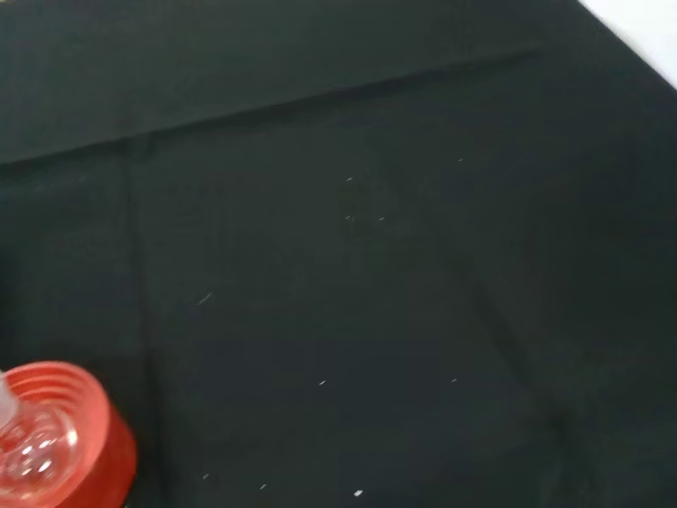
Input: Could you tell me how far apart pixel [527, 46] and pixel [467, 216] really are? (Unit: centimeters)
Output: Roughly 25cm.
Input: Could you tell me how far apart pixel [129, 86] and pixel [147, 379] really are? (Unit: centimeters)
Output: Roughly 35cm.
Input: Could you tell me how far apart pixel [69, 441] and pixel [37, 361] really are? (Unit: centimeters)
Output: Roughly 10cm.
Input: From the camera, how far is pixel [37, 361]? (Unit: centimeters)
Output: Roughly 44cm.
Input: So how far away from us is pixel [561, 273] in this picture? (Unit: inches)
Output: Roughly 18in.
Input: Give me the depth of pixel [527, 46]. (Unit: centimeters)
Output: Roughly 65cm.
